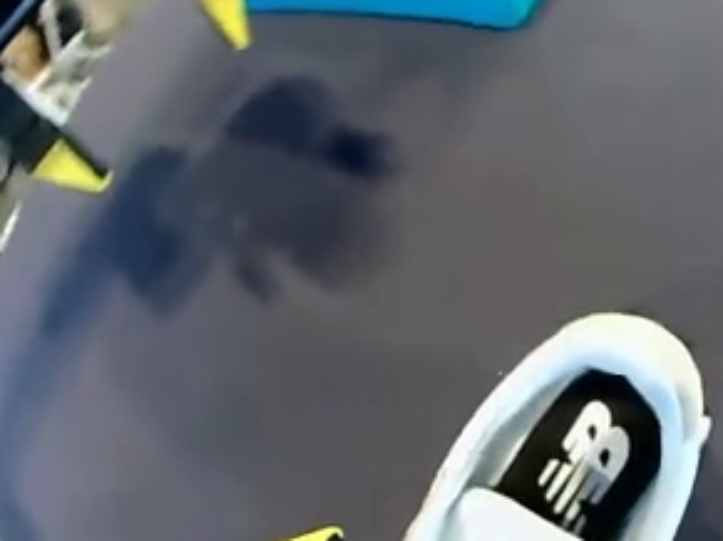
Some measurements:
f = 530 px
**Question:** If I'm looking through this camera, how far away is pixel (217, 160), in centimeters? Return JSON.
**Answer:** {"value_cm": 43.1}

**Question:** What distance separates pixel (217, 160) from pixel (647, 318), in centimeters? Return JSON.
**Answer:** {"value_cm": 35.3}

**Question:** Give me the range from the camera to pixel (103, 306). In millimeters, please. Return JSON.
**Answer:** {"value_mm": 444}

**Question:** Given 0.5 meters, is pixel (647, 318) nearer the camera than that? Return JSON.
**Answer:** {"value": true}

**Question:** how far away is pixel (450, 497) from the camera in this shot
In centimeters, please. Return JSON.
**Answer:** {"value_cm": 17.6}

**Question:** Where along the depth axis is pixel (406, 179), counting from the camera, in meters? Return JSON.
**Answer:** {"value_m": 0.337}

